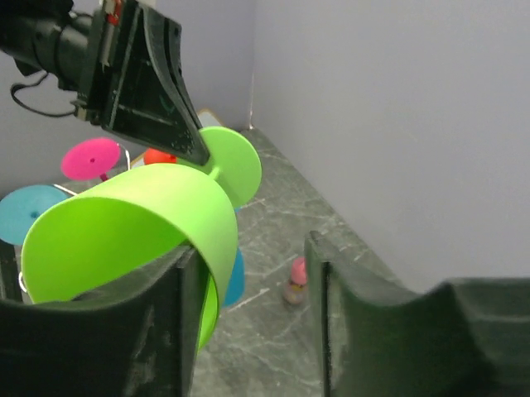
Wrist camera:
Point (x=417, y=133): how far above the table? 13 inches
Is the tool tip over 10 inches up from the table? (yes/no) Yes
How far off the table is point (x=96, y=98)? 20 inches
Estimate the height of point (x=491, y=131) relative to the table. 16 inches
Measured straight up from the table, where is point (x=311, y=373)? 0 inches
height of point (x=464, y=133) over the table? 15 inches
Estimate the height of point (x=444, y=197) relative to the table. 10 inches
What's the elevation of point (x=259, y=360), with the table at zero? 0 inches
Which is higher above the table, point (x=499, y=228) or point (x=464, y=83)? Point (x=464, y=83)
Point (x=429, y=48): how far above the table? 18 inches
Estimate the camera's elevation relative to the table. 25 inches
